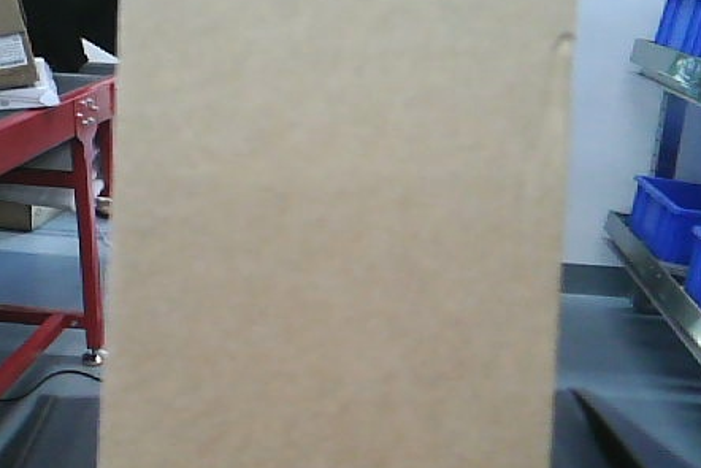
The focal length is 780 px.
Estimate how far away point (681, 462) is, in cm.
8.4
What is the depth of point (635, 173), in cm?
251.9
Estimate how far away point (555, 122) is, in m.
0.08
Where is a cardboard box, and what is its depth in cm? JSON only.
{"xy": [335, 257], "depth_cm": 7.8}
